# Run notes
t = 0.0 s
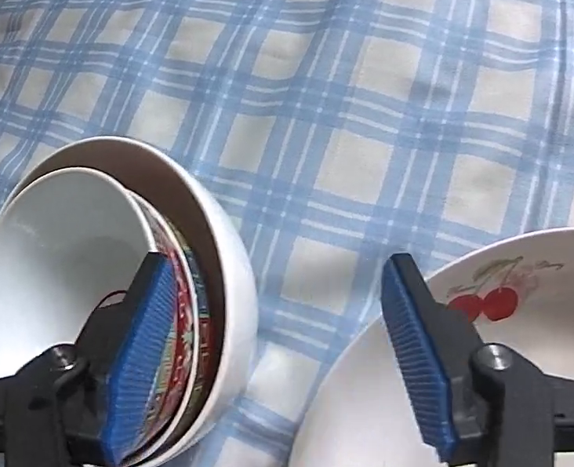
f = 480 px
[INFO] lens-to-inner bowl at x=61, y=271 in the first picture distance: 20 cm
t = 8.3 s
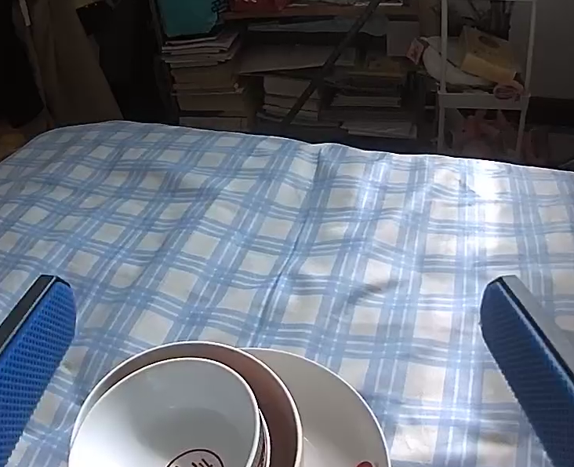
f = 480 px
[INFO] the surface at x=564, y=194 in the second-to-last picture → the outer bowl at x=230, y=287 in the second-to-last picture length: 14 cm
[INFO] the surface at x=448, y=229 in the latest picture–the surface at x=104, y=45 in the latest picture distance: 112 cm
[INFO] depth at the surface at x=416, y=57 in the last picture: 99 cm
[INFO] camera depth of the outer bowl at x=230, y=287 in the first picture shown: 15 cm
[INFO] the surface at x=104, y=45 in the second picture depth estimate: 120 cm
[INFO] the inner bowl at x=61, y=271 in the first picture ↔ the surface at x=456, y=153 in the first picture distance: 18 cm
